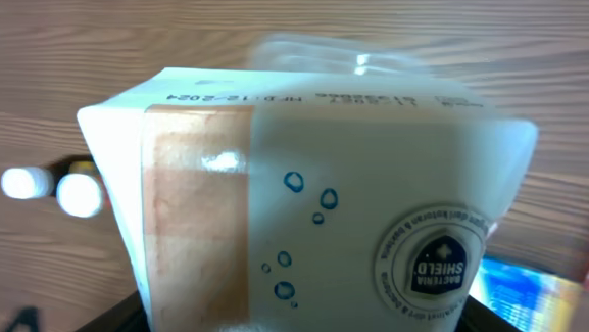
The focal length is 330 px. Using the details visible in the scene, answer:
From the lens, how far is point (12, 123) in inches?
18.08

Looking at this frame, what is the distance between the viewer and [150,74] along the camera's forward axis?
1.320 feet

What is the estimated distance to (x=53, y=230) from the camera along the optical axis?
1.477 ft

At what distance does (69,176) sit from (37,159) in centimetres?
14.2

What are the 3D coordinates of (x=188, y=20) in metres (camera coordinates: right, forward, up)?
(-0.124, 0.386, 0.170)

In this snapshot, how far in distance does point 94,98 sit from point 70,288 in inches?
10.16

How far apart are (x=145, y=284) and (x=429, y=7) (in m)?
0.35

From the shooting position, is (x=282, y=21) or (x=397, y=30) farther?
(x=282, y=21)

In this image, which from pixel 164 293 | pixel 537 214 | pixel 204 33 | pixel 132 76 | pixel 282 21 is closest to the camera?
pixel 164 293

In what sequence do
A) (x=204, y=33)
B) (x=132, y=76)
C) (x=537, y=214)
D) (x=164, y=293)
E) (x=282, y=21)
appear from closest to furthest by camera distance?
(x=164, y=293) < (x=537, y=214) < (x=282, y=21) < (x=204, y=33) < (x=132, y=76)

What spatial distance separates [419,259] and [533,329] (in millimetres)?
356

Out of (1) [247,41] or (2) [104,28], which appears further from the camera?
(2) [104,28]

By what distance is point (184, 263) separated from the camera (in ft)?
0.19

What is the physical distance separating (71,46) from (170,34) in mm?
148

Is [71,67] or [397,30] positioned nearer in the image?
[397,30]

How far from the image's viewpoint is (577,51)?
0.961 ft

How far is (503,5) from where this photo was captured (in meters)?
0.31

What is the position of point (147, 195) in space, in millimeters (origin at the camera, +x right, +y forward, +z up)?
(-25, 56, -5)

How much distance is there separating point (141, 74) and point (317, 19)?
224 mm

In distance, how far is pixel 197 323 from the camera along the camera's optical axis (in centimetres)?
6.2

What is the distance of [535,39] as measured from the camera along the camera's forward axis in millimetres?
300

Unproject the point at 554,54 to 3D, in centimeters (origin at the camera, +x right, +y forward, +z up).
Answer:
(23.8, 29.7, 10.1)

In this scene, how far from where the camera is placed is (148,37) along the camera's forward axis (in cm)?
40.1
